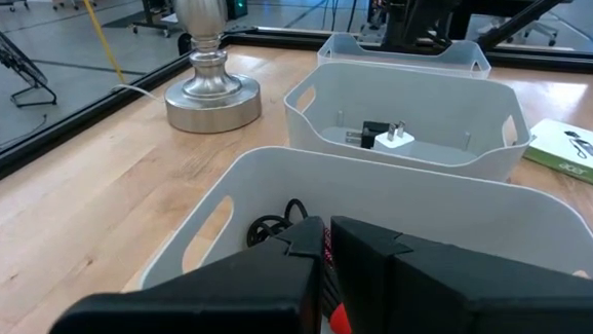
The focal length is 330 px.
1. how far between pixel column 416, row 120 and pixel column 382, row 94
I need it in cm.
4.8 cm
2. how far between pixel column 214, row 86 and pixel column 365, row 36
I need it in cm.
41.2 cm
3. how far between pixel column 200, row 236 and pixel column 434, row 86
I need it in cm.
27.3 cm
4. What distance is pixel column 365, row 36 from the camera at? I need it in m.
0.694 m
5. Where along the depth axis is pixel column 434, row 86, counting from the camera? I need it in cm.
34.7 cm
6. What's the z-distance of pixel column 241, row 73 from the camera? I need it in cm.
57.1 cm
